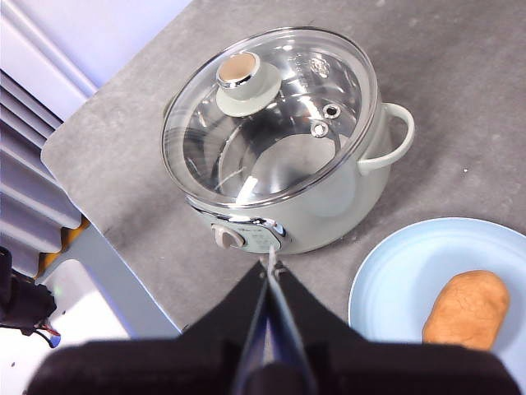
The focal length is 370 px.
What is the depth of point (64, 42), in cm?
123.3
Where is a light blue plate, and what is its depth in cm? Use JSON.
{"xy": [400, 279], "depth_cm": 38.4}
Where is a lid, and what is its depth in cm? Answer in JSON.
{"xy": [269, 117], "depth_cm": 49.0}
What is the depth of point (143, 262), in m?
0.52
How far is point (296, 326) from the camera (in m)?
0.08
